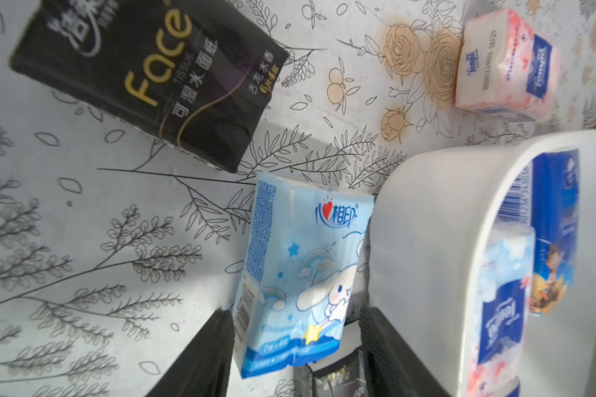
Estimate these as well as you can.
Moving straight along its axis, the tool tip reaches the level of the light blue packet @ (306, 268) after 1.0 cm.
